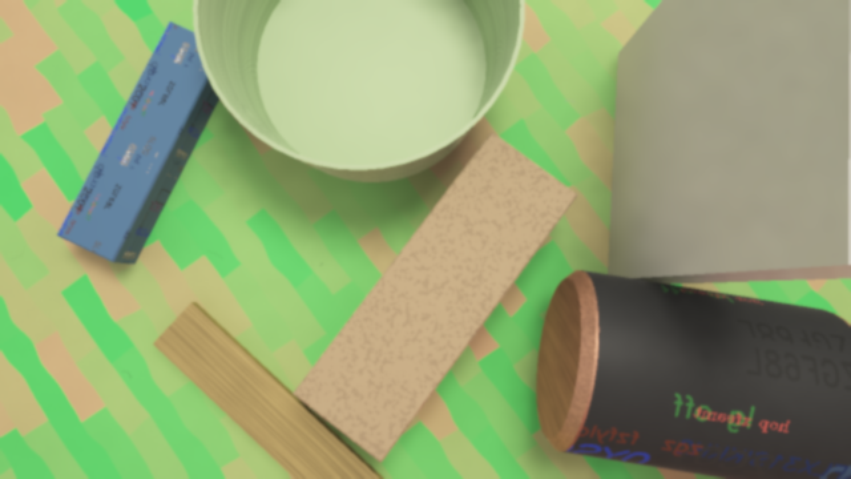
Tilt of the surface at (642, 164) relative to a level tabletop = 90°
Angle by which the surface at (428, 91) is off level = 0°
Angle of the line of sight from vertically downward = 5°
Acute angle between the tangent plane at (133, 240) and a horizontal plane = 90°
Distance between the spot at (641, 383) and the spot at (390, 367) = 9.6cm
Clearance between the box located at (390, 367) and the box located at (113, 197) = 10.2cm
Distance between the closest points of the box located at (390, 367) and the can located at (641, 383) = 1.7cm
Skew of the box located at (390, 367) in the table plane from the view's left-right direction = 53°
